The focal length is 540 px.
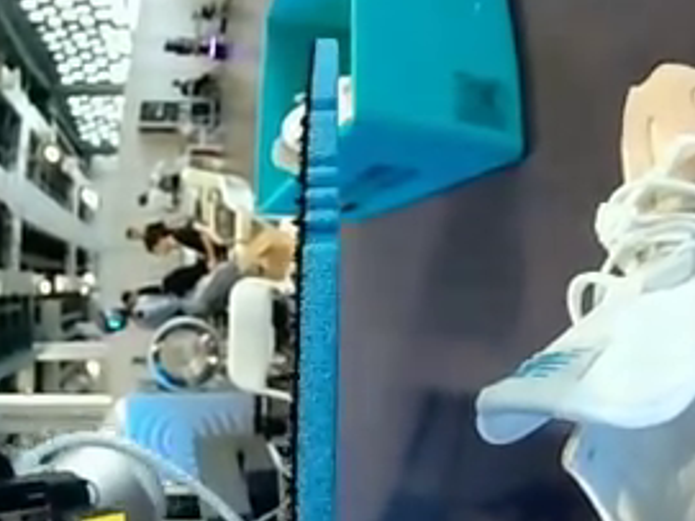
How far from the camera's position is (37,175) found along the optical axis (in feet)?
23.682

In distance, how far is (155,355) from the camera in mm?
3145

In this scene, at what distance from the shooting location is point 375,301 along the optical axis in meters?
0.670

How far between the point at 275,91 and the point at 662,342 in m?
0.664

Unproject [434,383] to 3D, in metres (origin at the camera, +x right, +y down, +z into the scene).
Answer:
(0.087, 0.119, 0.517)

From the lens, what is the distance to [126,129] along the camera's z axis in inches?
277.98

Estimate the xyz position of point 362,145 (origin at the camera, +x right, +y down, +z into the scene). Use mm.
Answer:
(12, -86, 396)

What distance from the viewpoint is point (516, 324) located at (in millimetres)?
402

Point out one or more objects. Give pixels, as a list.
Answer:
- insole [319,316]

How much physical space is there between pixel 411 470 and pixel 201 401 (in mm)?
2745

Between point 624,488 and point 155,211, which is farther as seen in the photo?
point 155,211

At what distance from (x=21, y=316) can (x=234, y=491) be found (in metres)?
6.059

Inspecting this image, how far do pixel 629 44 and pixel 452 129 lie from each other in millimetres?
141

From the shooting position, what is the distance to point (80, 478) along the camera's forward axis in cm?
23.4

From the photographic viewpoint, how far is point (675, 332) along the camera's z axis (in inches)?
5.10

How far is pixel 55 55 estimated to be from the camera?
696.5cm

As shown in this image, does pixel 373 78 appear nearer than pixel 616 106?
No

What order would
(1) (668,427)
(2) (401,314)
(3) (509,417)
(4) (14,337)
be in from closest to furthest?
(3) (509,417), (1) (668,427), (2) (401,314), (4) (14,337)
